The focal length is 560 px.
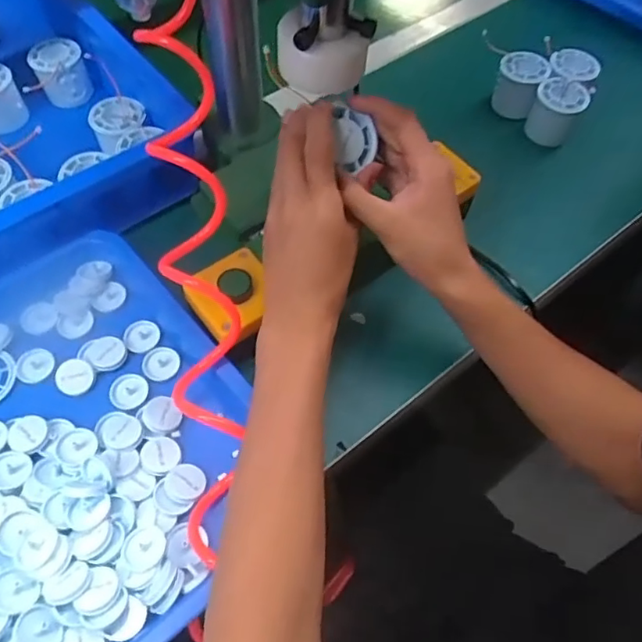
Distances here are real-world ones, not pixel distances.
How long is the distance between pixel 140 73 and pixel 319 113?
265mm

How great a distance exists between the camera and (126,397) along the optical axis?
472mm

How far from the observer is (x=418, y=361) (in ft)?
1.768

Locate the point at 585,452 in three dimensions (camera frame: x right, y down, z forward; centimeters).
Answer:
(22.0, 11.0, 47.0)

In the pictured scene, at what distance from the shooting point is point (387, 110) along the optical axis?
40.1cm

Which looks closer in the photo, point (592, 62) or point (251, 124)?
point (251, 124)

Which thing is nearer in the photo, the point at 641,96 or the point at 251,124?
the point at 251,124

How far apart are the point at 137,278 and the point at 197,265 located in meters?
0.061

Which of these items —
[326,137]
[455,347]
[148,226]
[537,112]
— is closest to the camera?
[326,137]

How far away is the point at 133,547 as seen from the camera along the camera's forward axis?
1.304ft

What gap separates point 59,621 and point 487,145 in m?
0.631

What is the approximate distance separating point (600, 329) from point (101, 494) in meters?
0.748

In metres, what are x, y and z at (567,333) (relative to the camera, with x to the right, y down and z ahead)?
(0.381, 0.019, 0.873)

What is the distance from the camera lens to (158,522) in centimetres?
41.7

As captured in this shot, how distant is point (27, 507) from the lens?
0.408 metres

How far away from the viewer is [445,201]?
0.410m

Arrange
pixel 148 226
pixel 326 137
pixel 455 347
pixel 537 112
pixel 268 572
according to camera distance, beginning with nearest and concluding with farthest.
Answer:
pixel 268 572, pixel 326 137, pixel 455 347, pixel 148 226, pixel 537 112

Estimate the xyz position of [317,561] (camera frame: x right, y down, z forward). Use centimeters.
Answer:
(-0.2, 14.8, 34.8)

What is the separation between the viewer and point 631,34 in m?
0.791

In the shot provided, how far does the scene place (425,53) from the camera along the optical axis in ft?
2.454

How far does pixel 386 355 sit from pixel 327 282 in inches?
6.61

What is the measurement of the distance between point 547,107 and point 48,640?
0.672 meters

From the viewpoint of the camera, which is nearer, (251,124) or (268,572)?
(268,572)
